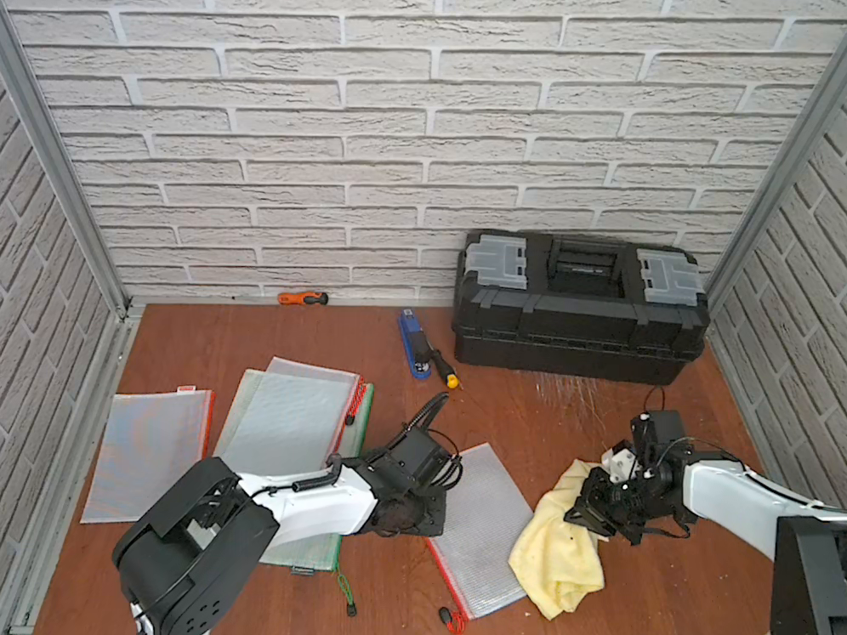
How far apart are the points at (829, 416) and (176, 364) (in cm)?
108.0
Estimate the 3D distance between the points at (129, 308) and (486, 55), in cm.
82.7
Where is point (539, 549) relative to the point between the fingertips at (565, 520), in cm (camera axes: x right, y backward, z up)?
-4.3, 1.5, -3.9
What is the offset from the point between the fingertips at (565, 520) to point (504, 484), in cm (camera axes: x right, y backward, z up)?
-7.9, -6.7, 4.1
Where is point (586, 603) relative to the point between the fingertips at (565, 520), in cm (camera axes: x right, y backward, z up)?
1.3, 5.5, -10.2
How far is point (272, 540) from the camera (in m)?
0.500
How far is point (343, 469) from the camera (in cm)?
67.3
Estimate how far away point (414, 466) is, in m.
0.738
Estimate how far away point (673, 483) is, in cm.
69.2
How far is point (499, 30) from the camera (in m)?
0.868
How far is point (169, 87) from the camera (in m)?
0.930
